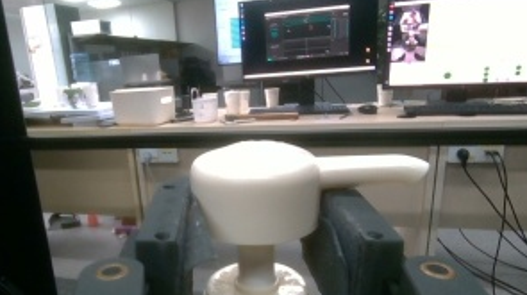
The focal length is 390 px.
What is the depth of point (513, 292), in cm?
150.1
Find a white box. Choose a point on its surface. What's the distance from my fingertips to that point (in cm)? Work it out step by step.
Where the fingertips would meet: pixel (248, 203), depth: about 11.2 cm
White box: pixel (143, 104), depth: about 161.6 cm
Forward = object depth - fingertip depth = 161.6 - 11.2 = 150.4 cm
Right of the fingertips: about -31.4 cm
Down from the fingertips: about -32.3 cm
Distance = sqrt(forward^2 + right^2 + down^2) = sqrt(150.4^2 + (-31.4)^2 + (-32.3)^2) = 157.0 cm
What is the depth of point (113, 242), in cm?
230.6
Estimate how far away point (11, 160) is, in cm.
123.2
